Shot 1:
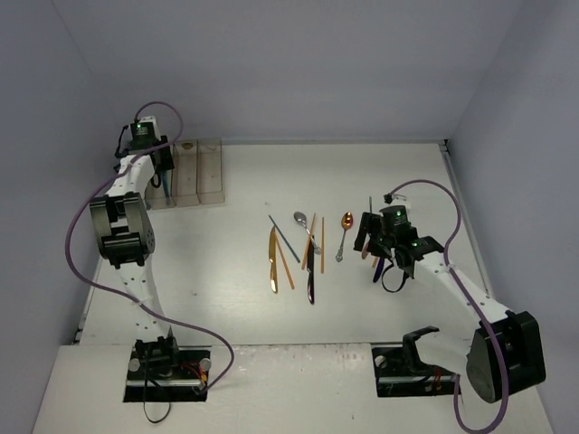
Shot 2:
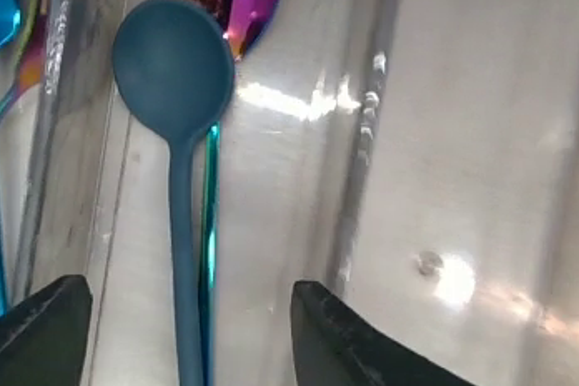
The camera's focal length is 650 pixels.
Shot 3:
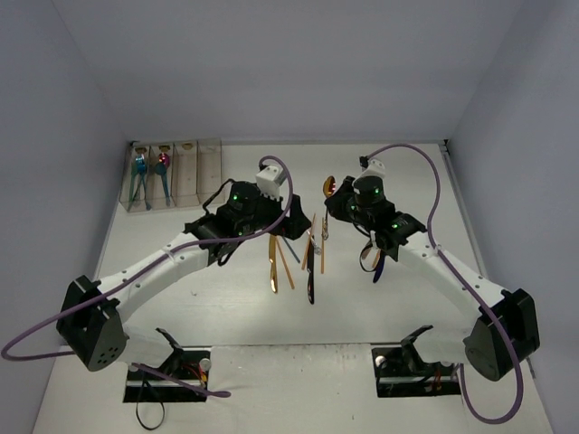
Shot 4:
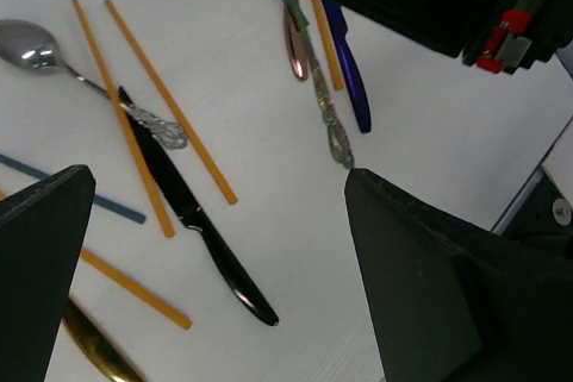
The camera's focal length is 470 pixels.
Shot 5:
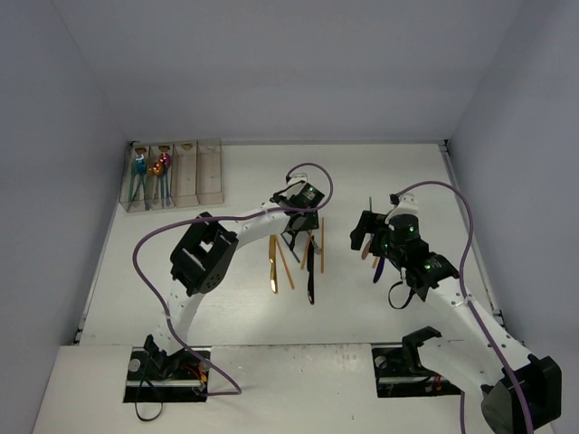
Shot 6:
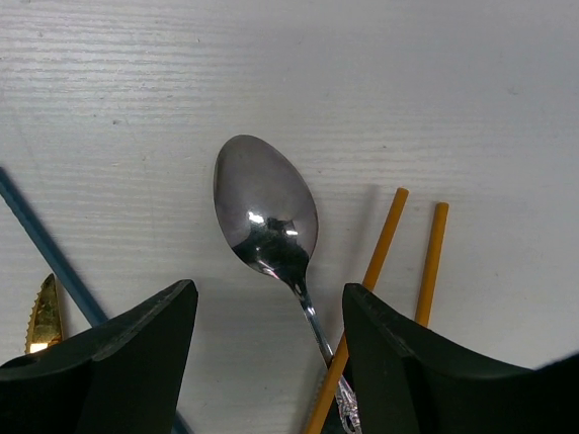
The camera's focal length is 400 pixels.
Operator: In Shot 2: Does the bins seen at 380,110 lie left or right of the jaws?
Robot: right
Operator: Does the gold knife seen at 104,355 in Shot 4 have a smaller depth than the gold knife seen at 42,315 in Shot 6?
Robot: no
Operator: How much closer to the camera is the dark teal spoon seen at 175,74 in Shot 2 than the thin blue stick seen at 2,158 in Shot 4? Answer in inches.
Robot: 4.0
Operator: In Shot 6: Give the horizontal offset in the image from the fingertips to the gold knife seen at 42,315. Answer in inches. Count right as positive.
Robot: -3.4
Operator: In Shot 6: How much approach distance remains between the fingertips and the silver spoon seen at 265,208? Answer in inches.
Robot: 0.7
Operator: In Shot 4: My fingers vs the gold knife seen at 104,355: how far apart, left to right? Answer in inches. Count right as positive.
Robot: -3.2
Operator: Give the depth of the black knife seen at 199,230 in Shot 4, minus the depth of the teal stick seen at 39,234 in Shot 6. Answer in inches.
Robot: 8.0
